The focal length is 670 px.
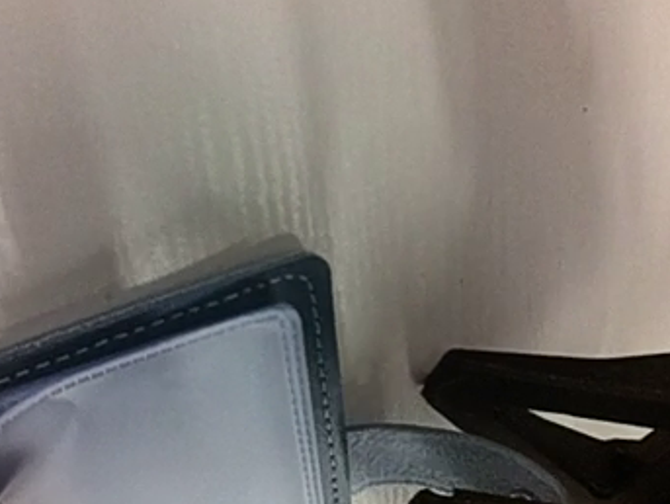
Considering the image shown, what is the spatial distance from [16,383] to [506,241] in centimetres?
10.8

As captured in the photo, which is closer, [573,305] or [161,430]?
[161,430]

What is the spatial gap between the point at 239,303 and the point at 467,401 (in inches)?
2.46

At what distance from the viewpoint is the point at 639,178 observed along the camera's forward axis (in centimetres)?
18.5

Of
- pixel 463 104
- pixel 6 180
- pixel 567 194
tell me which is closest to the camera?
pixel 6 180

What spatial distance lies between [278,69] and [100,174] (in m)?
0.032

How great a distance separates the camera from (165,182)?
0.093 metres

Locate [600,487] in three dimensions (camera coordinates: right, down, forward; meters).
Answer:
(0.065, 0.057, 0.146)

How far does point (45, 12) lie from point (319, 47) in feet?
0.144

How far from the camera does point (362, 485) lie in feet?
0.450

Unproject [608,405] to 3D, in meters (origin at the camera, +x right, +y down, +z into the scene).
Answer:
(0.057, 0.032, 0.128)

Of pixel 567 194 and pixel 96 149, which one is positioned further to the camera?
pixel 567 194

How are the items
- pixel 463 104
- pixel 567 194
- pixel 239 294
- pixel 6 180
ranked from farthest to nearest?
pixel 567 194, pixel 463 104, pixel 239 294, pixel 6 180

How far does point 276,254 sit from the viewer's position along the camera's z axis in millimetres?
109

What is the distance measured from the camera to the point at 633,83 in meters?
0.169

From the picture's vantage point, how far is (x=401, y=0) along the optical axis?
110 millimetres

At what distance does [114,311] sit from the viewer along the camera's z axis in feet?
0.304

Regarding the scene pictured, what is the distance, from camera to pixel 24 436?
0.083 m

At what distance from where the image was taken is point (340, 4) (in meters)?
0.103

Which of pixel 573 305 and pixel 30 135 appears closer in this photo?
pixel 30 135

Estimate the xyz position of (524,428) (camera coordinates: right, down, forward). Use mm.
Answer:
(44, 40, 145)

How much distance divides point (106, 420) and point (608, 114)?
14.2cm

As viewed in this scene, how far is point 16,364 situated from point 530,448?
111 mm
